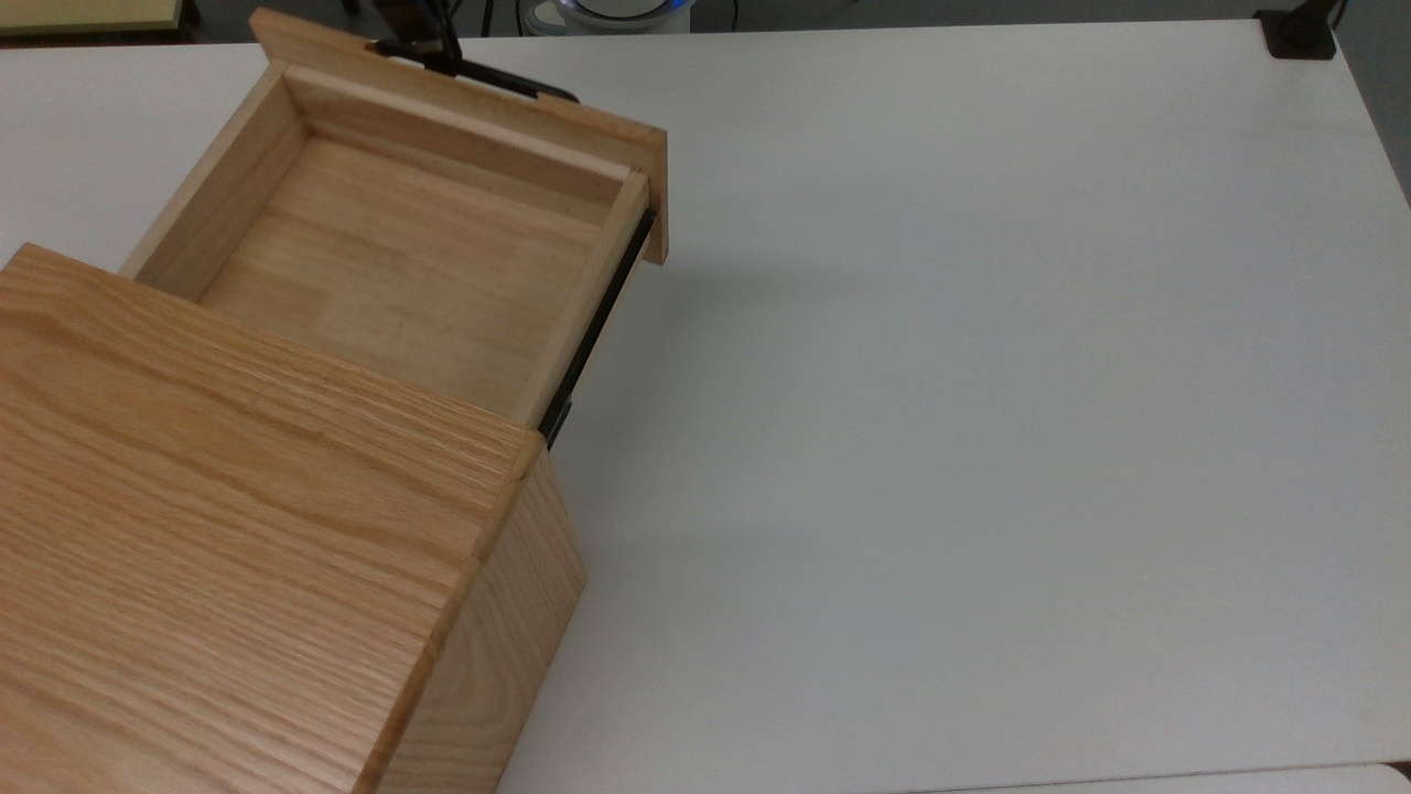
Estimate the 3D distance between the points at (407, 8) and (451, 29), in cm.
8.8
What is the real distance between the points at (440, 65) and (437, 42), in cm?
1.8
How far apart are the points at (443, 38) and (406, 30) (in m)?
0.035
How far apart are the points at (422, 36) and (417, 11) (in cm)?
3.5
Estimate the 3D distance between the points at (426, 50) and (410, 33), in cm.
2.9
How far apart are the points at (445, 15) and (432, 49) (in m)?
0.030
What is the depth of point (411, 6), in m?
0.620
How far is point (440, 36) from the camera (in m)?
0.690
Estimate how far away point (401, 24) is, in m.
0.643
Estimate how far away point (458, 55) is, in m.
0.726
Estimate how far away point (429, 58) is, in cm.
69.5
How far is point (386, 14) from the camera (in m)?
0.629
